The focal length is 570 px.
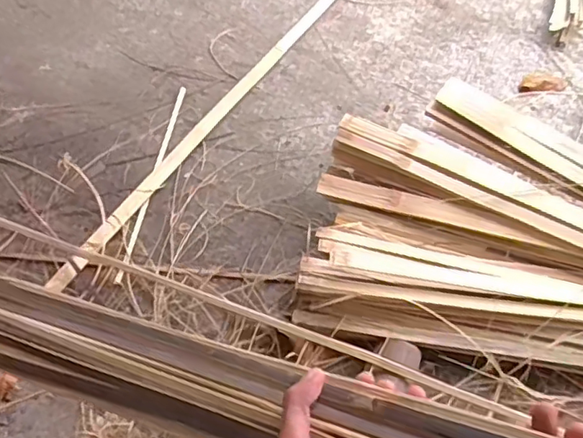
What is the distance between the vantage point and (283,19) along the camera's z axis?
1.27 m

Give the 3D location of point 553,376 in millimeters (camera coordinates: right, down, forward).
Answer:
(367, 220, 793)

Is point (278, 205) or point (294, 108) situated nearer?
point (278, 205)

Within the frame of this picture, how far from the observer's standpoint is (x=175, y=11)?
4.204 feet

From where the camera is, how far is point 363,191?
89.3 centimetres

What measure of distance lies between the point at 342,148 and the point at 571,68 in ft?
1.99

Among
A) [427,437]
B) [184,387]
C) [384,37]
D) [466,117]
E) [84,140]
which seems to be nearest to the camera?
[427,437]

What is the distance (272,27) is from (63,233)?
64.0 cm

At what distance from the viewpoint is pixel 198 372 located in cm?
47.4

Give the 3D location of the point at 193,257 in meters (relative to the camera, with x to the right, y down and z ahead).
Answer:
(-0.160, 0.063, 0.932)

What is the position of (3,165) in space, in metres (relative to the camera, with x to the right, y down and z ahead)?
(-0.526, -0.098, 1.034)

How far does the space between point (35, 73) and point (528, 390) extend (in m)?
1.07

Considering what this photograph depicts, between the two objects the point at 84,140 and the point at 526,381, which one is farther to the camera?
the point at 84,140

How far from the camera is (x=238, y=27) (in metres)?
1.25

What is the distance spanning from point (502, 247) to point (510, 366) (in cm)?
17.3

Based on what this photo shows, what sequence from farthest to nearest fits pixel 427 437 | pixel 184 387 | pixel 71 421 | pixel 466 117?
pixel 466 117
pixel 71 421
pixel 184 387
pixel 427 437

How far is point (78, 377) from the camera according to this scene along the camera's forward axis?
55.0 cm

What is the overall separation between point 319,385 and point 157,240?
60.2cm

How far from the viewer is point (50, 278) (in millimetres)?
907

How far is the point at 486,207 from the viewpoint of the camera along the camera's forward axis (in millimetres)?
836

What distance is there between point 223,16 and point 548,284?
88.9cm

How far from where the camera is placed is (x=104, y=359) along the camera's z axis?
53.0 centimetres

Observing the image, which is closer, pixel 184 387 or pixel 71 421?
pixel 184 387
